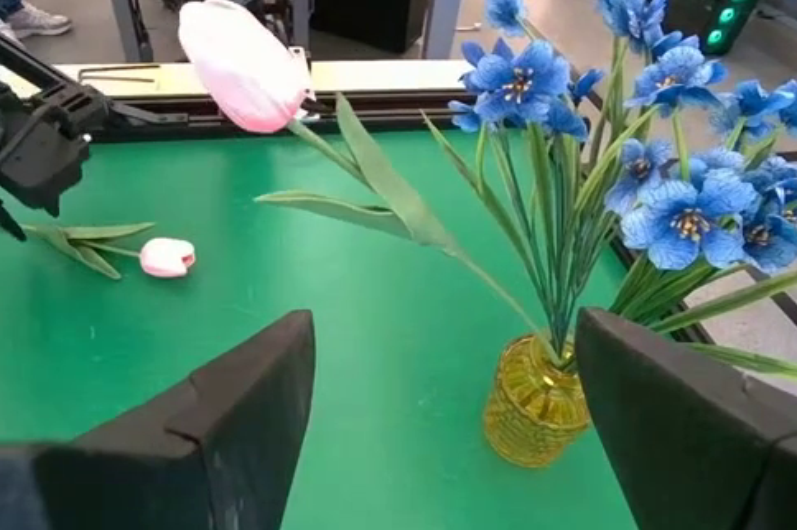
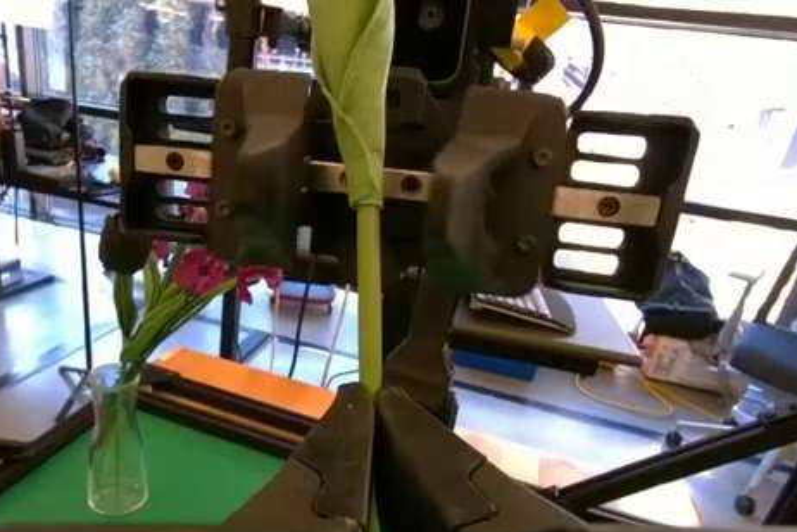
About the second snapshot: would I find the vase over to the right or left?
left
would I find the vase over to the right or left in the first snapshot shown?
right
